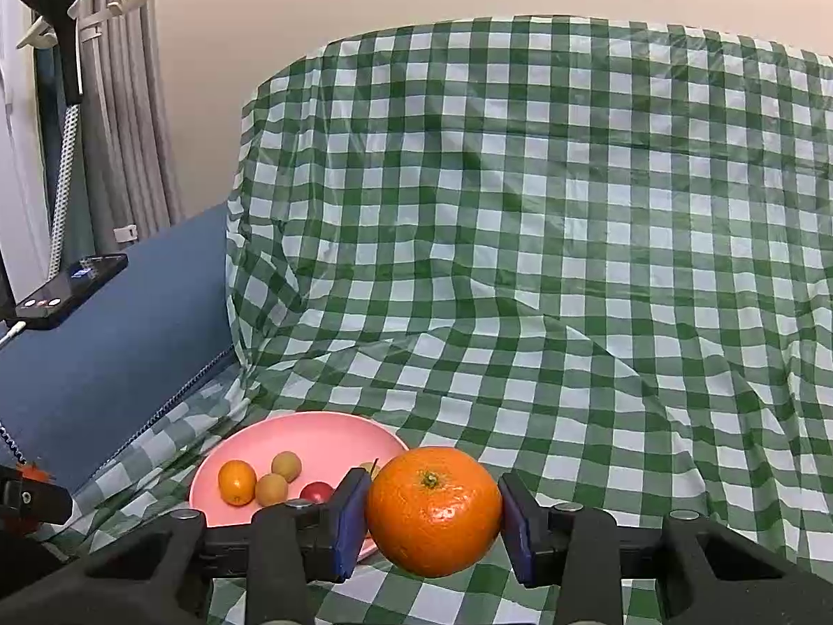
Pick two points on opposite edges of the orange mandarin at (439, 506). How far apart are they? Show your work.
Physical span ≈ 3.2 cm
Opposite edges: (379, 548), (488, 472)
Span in pixels = √((488 − 379)² + (548 − 472)²) = 133 px
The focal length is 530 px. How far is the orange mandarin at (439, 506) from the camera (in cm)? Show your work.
Depth = focal length × physical span ÷ span in pixels = 530 × 3.2 ÷ 133 = 12.8 cm
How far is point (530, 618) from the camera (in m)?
0.324
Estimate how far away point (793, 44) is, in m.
0.610
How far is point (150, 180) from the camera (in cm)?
99.0
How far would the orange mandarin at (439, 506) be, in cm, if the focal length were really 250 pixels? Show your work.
Depth = focal length × physical span ÷ span in pixels = 250 × 3.2 ÷ 133 = 6.0 cm
